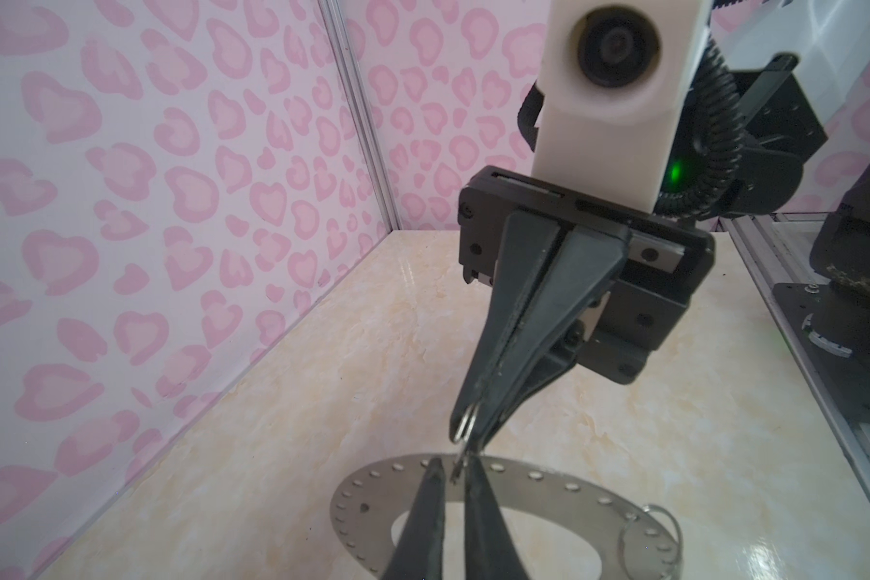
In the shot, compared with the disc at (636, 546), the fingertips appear higher.
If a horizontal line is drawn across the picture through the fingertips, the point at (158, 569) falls below it.
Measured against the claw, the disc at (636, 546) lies right.
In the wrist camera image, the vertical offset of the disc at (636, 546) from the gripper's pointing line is 0.9 in down.
